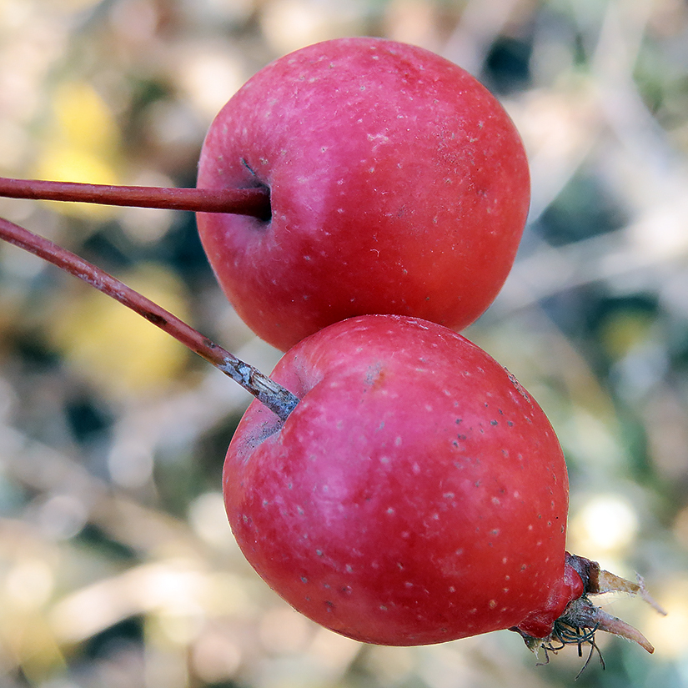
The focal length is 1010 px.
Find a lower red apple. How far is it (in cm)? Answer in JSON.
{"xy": [404, 488], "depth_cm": 6.2}
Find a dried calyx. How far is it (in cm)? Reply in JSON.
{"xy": [590, 614], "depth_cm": 7.0}
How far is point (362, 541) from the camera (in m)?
0.062
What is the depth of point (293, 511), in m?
0.064
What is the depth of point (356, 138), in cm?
6.8
